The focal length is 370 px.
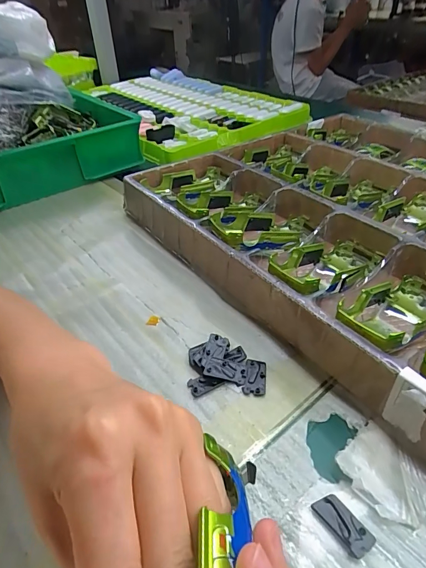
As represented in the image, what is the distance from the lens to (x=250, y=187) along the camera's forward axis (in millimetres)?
523

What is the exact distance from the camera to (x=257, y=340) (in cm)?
33.3

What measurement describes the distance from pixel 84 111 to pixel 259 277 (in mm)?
609

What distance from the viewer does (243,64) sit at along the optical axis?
2433 millimetres

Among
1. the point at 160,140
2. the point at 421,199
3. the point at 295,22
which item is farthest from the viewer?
the point at 295,22

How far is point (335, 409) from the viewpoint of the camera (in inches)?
10.96

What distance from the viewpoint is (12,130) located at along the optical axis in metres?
0.657

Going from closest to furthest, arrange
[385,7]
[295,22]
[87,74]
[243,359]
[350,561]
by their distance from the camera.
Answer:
[350,561]
[243,359]
[87,74]
[295,22]
[385,7]

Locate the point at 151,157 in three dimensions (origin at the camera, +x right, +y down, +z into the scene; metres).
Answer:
(-0.115, -0.236, 0.693)

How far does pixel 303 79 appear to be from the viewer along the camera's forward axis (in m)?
1.723

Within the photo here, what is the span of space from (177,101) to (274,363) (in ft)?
2.718

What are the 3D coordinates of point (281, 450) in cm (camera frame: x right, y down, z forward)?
(4.7, 11.5, 25.7)

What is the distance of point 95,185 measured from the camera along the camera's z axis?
61.3 cm

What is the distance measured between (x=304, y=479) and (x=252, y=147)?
49.0cm

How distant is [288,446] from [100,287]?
25.1 centimetres

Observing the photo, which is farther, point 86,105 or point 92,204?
point 86,105

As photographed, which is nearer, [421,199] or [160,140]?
[421,199]

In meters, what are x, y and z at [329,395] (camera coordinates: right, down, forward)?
(0.091, 0.087, 0.288)

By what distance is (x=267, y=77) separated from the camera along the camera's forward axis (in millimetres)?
2529

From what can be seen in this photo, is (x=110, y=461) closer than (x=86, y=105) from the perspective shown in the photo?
Yes

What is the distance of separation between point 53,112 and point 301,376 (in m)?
0.673

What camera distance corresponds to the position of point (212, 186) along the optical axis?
529 mm

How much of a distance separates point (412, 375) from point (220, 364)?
139 millimetres
